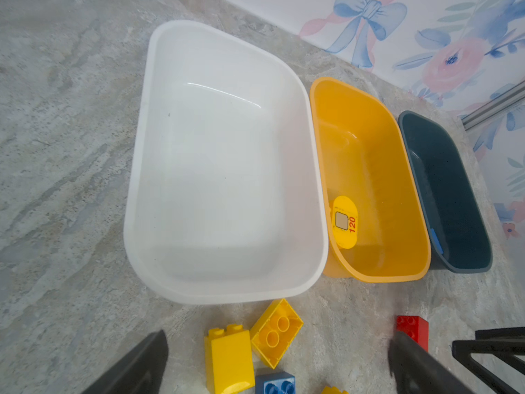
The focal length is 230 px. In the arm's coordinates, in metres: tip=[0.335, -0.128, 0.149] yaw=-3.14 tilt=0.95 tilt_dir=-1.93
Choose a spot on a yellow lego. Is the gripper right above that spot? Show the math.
Yellow lego: pixel (228, 357)
Where the gripper would land: (212, 331)
Offset right in the image ≈ 0.013 m
Offset up in the image ≈ -0.017 m
Image right, in the arm's axes = (cos(yaw), sin(yaw)) = (cos(-3.14), sin(-3.14)) = (-1.000, -0.002)
Image up, in the arm's axes = (-sin(yaw), cos(yaw)) = (0.002, -1.000)
Move = offset right × image right + offset up × image up = 0.013 × (-1.000, -0.002) + (-0.017) × (0.002, -1.000) = (-0.013, 0.017) m
Target = tip + move = (0.335, -0.128) + (-0.013, 0.017) = (0.322, -0.111) m
Distance to move = √((-0.013)² + 0.017²) = 0.021 m
Lined up (within 0.02 m)? 0.021 ≥ 0.02, so no
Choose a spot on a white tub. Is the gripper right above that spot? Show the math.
White tub: pixel (226, 223)
Where the gripper would land: (212, 331)
Offset right in the image ≈ 0.009 m
Offset up in the image ≈ 0.094 m
Image right, in the arm's axes = (cos(yaw), sin(yaw)) = (cos(-3.14), sin(-3.14)) = (-1.000, -0.002)
Image up, in the arm's axes = (-sin(yaw), cos(yaw)) = (0.002, -1.000)
Move = offset right × image right + offset up × image up = 0.009 × (-1.000, -0.002) + 0.094 × (0.002, -1.000) = (-0.009, -0.094) m
Target = tip + move = (0.335, -0.128) + (-0.009, -0.094) = (0.326, -0.222) m
Distance to move = √((-0.009)² + (-0.094)²) = 0.094 m
Lined up (within 0.02 m)? 0.094 ≥ 0.02, so no
